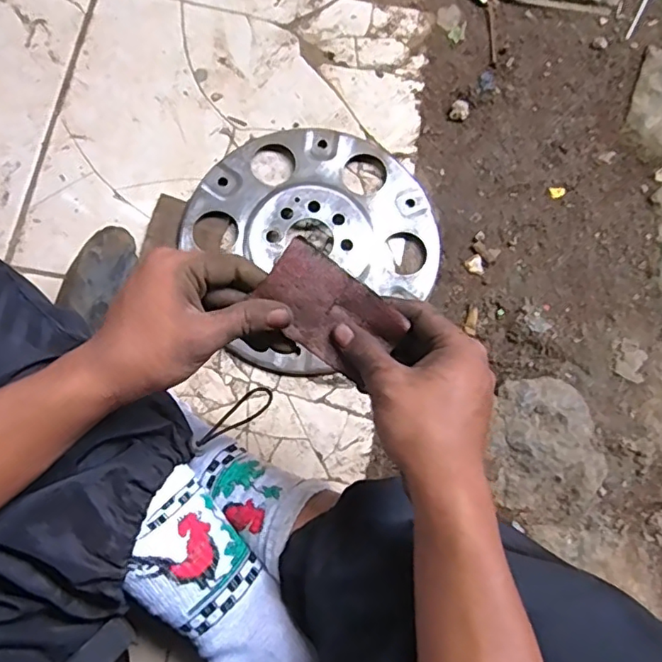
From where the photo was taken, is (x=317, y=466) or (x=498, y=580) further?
(x=317, y=466)

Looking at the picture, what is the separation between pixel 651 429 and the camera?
54.0 cm

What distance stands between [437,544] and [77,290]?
1.142 ft

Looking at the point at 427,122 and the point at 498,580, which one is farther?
the point at 427,122

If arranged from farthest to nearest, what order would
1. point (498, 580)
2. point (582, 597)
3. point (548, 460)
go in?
point (548, 460) > point (582, 597) > point (498, 580)

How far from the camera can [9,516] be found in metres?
0.35

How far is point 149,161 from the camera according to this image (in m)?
0.61

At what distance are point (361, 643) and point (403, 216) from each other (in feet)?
1.32

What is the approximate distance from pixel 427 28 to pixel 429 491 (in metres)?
0.57

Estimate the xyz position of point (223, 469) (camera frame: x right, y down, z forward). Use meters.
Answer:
(-0.091, 0.117, 0.471)

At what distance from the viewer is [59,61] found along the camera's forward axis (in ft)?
2.09

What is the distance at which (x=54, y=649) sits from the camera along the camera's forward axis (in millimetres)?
392

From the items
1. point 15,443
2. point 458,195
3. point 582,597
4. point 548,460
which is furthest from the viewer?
point 458,195

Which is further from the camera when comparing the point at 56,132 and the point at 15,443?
the point at 56,132

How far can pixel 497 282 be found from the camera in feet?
1.91

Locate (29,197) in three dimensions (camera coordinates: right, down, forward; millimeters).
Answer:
(-323, -143, 598)

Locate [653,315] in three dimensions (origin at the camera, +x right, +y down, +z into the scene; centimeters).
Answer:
(33.3, -1.6, 57.6)

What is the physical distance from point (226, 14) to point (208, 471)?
521 mm

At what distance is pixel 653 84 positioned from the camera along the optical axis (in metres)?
0.63

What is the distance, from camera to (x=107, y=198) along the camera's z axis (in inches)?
23.69

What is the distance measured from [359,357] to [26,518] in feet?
0.77

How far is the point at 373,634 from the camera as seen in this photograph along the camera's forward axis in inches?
13.81

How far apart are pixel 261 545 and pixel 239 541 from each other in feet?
0.07
